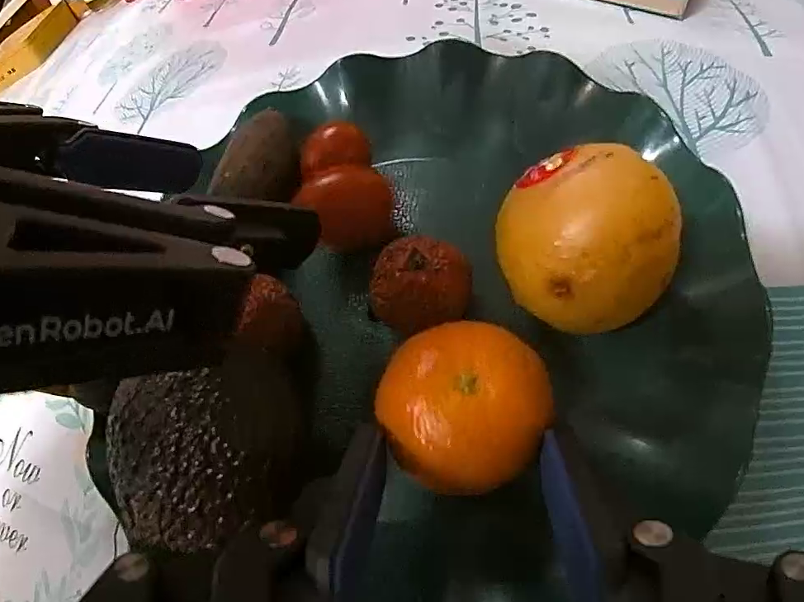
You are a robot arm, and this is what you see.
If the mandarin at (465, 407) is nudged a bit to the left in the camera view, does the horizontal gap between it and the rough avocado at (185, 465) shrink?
Yes

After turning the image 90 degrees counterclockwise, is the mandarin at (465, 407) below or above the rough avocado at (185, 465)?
Above

